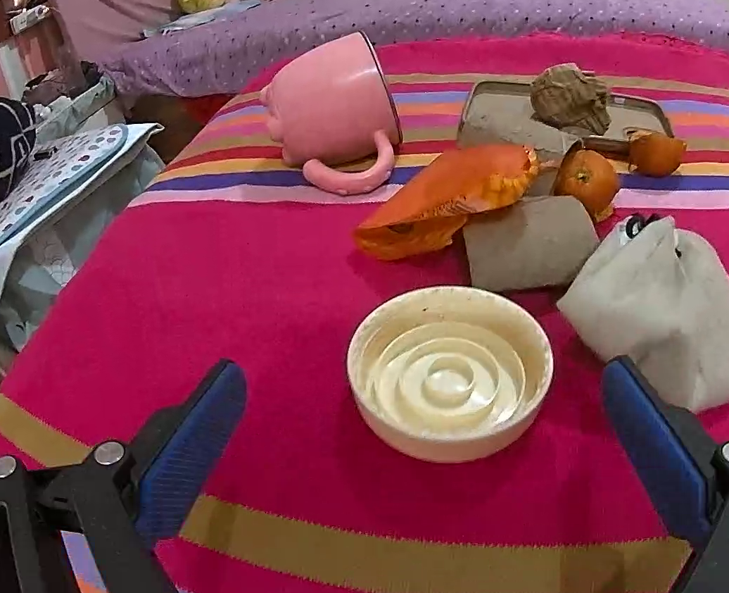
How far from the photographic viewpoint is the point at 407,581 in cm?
10.4

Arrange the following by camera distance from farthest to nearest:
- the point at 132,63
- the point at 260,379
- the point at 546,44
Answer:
the point at 132,63
the point at 546,44
the point at 260,379

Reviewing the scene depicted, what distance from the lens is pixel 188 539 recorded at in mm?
120

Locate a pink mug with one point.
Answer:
[338, 110]

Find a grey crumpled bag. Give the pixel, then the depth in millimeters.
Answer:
(667,314), 110 millimeters

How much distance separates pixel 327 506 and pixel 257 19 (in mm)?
1363

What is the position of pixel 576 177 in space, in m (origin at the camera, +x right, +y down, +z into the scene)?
(0.100, -0.055, 0.183)

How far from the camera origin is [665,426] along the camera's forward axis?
0.238ft

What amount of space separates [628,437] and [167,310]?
0.195m

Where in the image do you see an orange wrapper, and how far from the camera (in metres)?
[449,201], 0.162 metres

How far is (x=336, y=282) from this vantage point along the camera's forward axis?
19.2 cm

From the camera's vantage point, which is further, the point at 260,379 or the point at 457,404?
the point at 260,379

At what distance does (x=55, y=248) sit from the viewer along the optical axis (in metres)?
0.493

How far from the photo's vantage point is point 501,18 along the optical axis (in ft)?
2.569

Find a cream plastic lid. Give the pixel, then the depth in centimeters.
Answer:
(449, 381), 13.0 centimeters

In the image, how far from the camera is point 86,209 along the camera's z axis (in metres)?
0.540

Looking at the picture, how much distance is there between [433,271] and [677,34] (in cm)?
99.4

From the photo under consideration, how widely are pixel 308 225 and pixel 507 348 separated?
131 millimetres

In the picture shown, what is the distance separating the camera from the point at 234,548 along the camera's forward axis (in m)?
0.117

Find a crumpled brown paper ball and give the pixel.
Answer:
(565,99)

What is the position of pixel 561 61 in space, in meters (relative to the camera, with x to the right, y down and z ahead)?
(0.171, -0.204, 0.313)

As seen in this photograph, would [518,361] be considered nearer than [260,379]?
Yes
